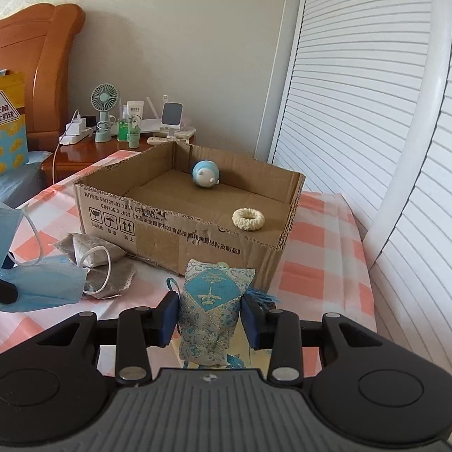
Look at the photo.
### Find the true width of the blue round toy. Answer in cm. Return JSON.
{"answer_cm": 4.5}

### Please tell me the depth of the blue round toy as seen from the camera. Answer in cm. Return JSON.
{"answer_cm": 42.4}

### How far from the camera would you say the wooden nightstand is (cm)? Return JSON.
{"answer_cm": 68.9}

